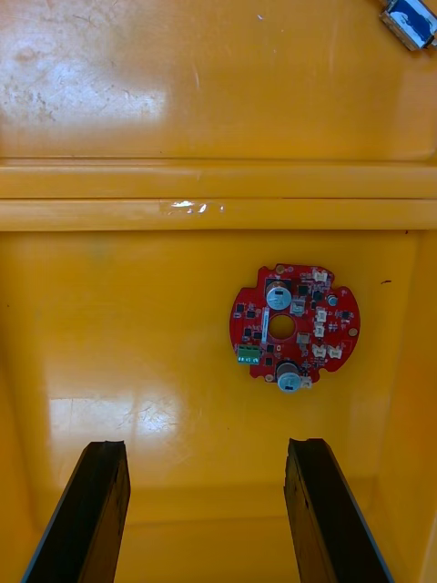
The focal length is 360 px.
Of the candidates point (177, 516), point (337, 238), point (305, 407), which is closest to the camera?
point (337, 238)

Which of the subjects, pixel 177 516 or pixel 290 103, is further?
pixel 177 516

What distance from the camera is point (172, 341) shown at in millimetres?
266

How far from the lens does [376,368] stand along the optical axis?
281 mm

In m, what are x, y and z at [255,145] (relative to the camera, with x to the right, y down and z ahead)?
(0.029, -0.088, 0.229)

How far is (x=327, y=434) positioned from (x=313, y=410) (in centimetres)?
2.8

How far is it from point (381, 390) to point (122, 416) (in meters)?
0.209

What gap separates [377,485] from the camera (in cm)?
30.9

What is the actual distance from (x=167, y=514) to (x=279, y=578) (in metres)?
0.104

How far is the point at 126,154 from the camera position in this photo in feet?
0.742

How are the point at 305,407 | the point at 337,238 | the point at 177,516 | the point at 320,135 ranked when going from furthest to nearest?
the point at 177,516
the point at 305,407
the point at 337,238
the point at 320,135

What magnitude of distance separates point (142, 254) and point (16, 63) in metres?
0.134

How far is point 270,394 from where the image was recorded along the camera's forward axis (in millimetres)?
283

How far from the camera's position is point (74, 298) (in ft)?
0.829

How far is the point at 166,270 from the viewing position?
0.250 m

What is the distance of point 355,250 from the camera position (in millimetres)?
253

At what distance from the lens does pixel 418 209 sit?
180mm

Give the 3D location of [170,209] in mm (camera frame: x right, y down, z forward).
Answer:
(-19, -35, 175)

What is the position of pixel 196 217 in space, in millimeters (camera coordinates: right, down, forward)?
(-7, -32, 177)

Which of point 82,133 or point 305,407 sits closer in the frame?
point 82,133

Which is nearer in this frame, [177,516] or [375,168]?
[375,168]

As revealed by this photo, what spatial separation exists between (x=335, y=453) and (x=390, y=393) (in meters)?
0.070

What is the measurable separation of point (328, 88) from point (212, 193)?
0.116 m
